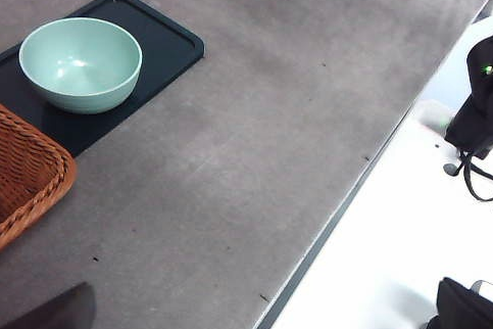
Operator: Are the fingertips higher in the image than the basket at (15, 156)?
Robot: no
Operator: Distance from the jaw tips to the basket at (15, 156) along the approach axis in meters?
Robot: 0.307 m
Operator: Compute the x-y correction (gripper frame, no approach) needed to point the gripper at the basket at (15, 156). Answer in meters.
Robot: 0.235 m to the left / 0.058 m down
